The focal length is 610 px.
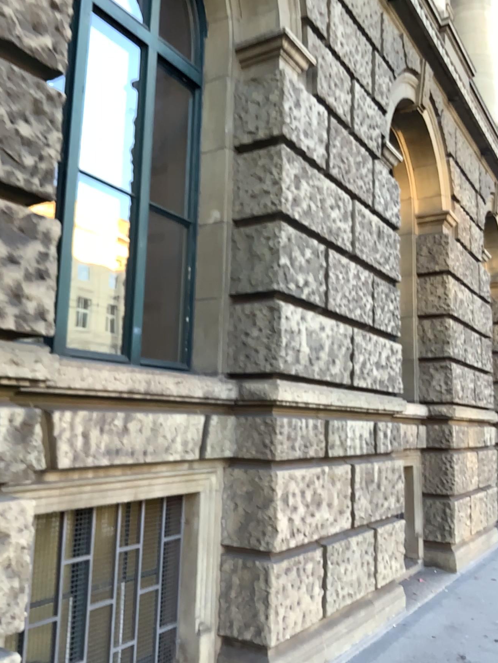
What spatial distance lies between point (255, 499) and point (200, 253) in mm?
1575

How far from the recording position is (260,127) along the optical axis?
398 cm

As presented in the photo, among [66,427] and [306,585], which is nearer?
[66,427]

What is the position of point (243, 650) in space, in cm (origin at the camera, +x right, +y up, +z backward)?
(-3, -184, -358)

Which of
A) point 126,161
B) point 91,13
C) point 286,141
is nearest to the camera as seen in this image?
point 91,13

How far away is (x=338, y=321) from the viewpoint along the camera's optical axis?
4.39 m

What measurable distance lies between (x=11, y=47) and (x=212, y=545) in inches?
110

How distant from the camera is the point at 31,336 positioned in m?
2.20

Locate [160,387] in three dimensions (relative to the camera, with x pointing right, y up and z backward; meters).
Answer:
(-0.45, -0.29, -3.17)

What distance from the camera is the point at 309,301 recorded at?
4.06 m

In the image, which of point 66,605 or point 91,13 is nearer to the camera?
point 66,605

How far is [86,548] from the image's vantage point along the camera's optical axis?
3025mm

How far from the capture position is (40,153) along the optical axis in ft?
7.43

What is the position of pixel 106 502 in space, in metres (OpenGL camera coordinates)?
(-0.67, -0.80, -2.89)

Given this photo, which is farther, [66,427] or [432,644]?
[432,644]

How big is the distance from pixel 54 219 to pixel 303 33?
2.85 metres

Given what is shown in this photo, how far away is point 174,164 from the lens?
4.50 metres

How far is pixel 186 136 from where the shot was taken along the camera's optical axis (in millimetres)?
4671

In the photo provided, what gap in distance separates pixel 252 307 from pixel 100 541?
156 cm

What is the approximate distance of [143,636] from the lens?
3389 millimetres

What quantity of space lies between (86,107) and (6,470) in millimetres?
2051

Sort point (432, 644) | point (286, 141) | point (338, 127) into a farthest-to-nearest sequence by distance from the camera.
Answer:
point (338, 127) > point (432, 644) > point (286, 141)

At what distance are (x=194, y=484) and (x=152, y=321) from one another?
1023 mm
